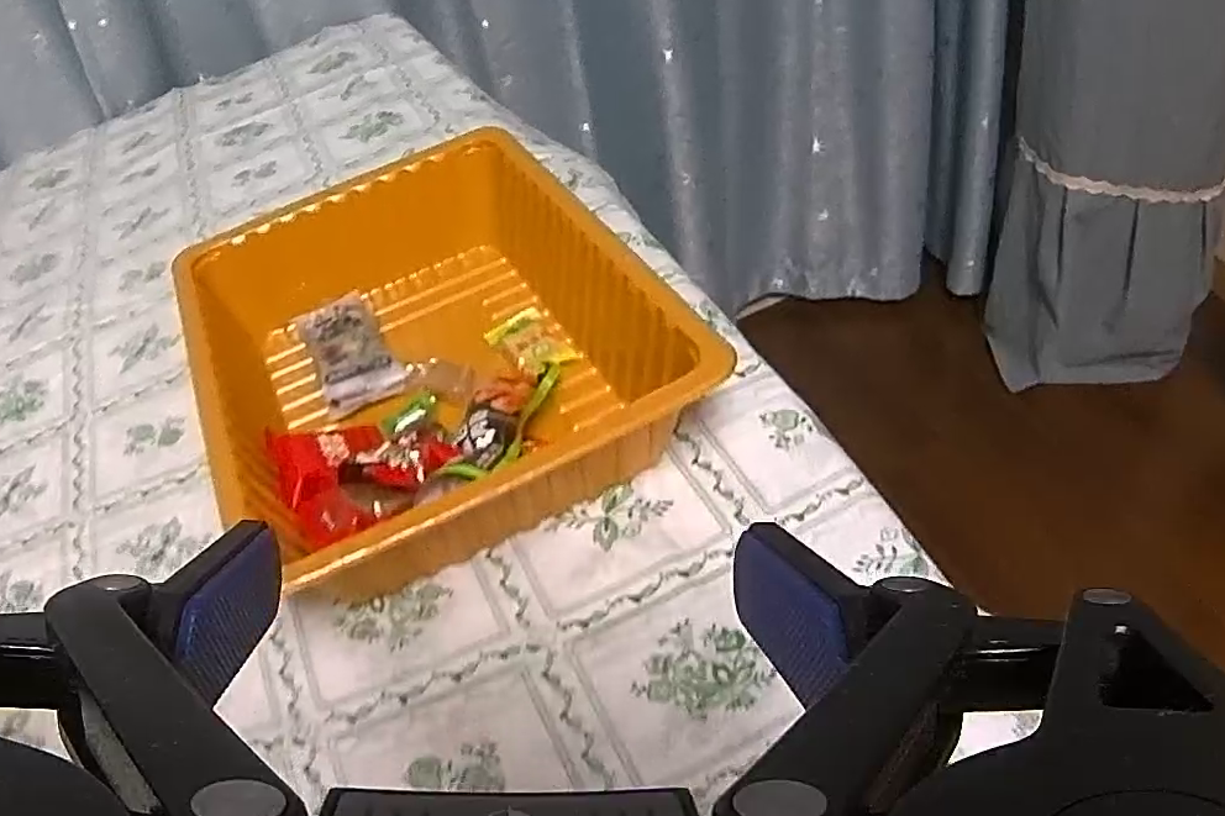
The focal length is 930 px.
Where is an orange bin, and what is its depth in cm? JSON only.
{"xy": [464, 233], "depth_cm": 57.1}
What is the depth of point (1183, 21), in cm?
91.2
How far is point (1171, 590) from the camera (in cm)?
101.7
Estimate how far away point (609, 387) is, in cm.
45.8
